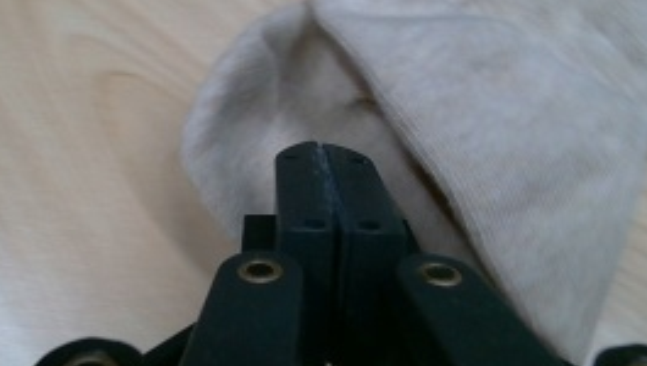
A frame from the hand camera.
Quick one: depth of pixel column 42, row 108? Roughly is fine. Don't use digits.
twelve centimetres

Quick one: depth of pixel column 628, row 228? Roughly is fine. Don't use digits.
eleven centimetres

Quick one: depth of pixel column 111, row 311? Roughly is fine. Don't use digits.
ten centimetres

Quick one: depth of pixel column 487, row 325? Roughly is fine. Don't use digits.
six centimetres

Quick one: depth of pixel column 472, row 52? Roughly is fine. Don't use digits.
eleven centimetres

Quick one: depth of pixel column 159, row 57? Roughly is fine. Don't use digits.
thirteen centimetres

Is it more than 7.6 centimetres from the camera to pixel column 184, row 132?
yes

